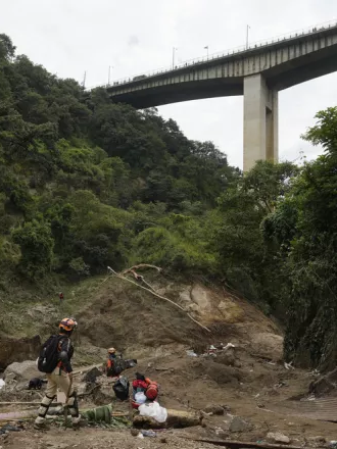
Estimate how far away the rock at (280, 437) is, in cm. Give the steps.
Edges: (266, 436), (290, 439)
Physical size ≈ 37.7 cm
Size in pixels = √((290 - 266)² + (439 - 436)²) = 24 px
Focal length ≈ 450 px
Distance from the camera = focal length × physical size / size in pixels = 450 × 37.7 / 24 = 706.9 cm
